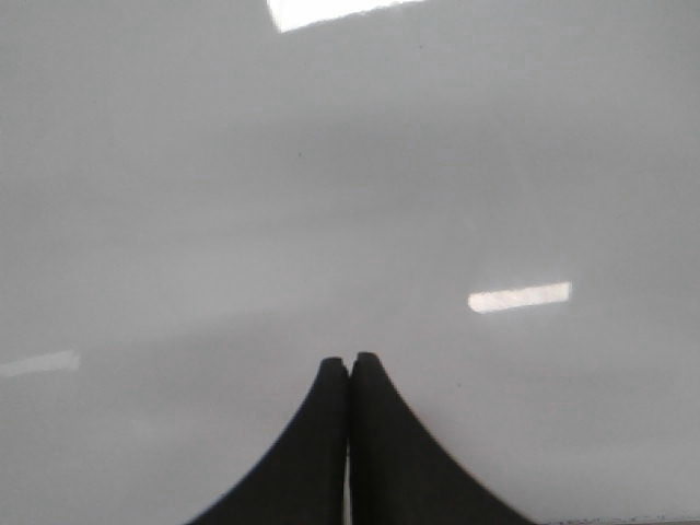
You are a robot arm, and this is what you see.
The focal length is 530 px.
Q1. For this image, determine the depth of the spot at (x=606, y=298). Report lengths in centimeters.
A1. 17.4 centimeters.

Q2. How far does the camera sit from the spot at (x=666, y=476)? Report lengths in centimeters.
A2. 17.6 centimeters.

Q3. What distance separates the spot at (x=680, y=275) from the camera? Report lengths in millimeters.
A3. 171 millimeters.

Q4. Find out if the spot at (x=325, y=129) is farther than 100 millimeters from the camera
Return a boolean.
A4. True

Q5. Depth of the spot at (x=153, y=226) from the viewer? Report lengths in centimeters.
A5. 19.2 centimeters.

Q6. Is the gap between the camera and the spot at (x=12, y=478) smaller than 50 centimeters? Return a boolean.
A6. True

